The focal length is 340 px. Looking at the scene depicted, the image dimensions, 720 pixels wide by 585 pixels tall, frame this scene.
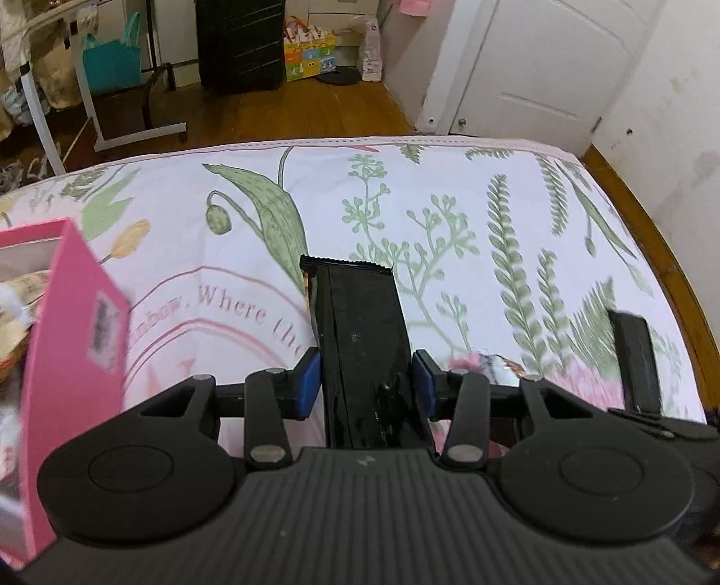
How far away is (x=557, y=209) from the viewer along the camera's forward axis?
1.223 feet

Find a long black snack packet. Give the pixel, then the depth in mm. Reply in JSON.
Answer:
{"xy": [360, 333], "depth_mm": 162}

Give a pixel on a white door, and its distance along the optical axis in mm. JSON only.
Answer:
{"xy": [540, 67], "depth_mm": 1012}

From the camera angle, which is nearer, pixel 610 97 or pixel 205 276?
pixel 205 276

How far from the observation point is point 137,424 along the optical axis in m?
0.06

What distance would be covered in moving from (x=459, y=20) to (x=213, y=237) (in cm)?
111.5

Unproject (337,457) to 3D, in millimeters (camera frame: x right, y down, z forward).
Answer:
(-5, 36, 62)

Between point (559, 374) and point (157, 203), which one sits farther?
point (157, 203)

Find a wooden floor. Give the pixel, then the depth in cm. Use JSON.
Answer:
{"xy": [293, 107], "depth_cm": 121.5}

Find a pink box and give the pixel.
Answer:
[72,341]

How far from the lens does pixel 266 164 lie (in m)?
0.34

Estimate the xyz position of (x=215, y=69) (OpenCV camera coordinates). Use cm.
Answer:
(-60.9, -86.9, 108.4)

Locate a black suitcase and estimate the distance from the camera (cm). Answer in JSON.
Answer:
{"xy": [238, 40], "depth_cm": 100.6}

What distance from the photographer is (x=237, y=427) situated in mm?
197

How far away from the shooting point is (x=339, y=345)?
154 millimetres

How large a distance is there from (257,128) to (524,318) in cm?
115.9

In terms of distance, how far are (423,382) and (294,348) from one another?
0.13 meters

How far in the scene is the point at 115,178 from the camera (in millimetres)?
307

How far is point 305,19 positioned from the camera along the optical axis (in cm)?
119.9

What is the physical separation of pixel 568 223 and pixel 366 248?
0.27 metres

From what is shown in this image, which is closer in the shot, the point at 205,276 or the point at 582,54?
the point at 205,276

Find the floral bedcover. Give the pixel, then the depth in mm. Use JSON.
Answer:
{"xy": [450, 189], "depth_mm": 359}

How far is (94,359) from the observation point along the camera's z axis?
0.528 ft
